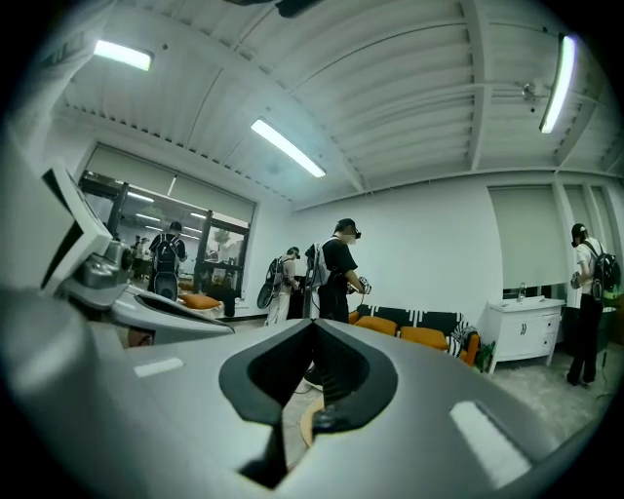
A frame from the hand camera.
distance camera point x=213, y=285 8.1 feet.
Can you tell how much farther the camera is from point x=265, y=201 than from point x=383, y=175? 2.6 feet.
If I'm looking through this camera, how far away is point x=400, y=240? 6.9 feet.
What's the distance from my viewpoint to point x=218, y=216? 8.2 feet.
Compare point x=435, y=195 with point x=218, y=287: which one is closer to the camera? Point x=435, y=195.
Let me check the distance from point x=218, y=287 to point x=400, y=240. 11.1 feet.
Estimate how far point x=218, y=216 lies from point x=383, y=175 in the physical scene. 10.2 feet.
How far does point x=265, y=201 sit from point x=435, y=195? 10.5 feet.
